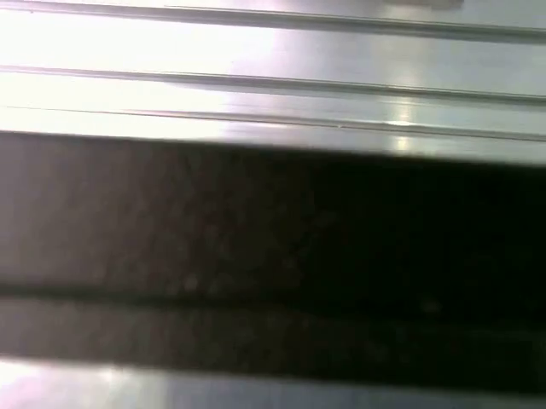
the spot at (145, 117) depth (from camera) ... 19.9 centimeters
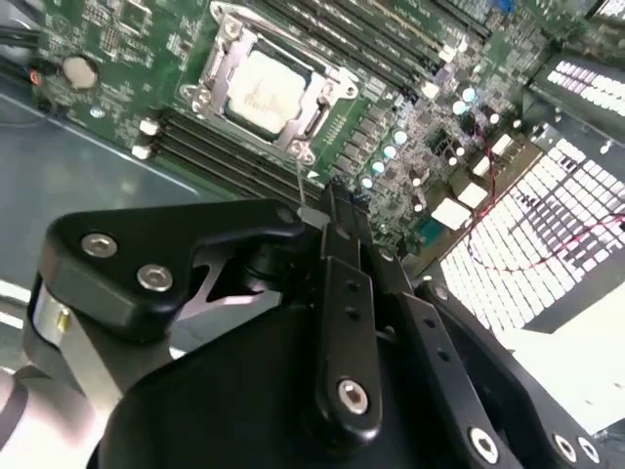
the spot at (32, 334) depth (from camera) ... 8.0 centimeters
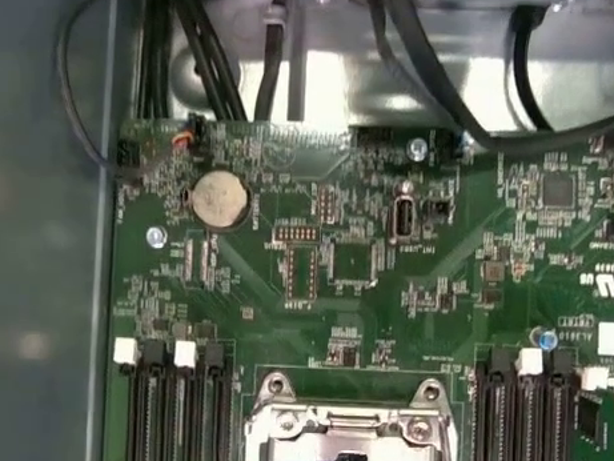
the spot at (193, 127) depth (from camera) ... 18.2 centimeters
